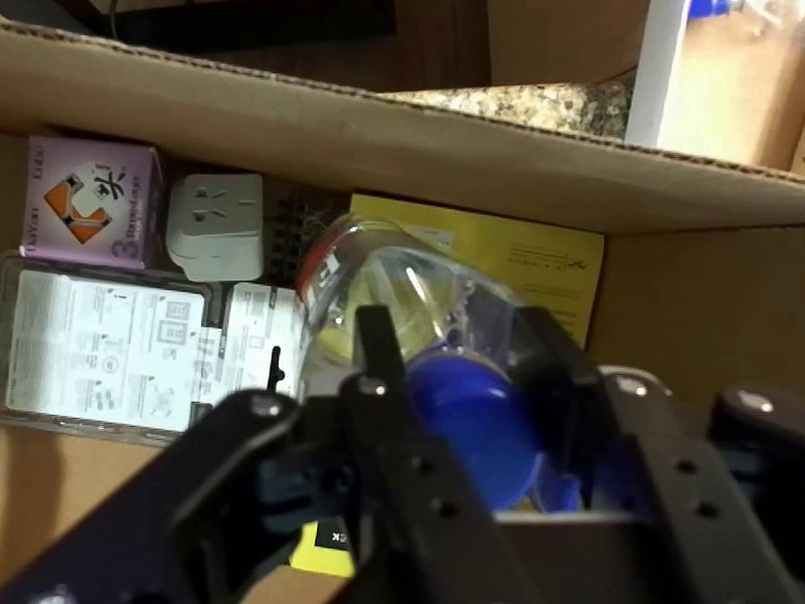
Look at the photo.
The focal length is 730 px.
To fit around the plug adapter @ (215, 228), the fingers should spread 5.0 cm.
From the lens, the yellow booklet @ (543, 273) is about 39.4 cm away.
